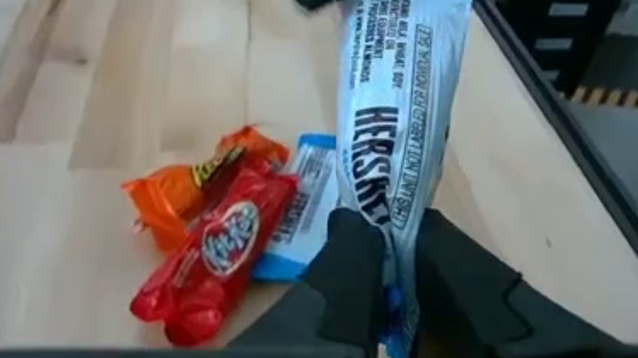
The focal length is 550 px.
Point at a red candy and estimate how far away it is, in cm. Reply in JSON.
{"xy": [190, 294], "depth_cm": 21.4}
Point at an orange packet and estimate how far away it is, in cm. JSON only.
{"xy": [171, 193], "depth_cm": 24.1}
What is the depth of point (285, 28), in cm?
39.4
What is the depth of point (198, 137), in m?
0.299
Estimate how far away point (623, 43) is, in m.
2.206
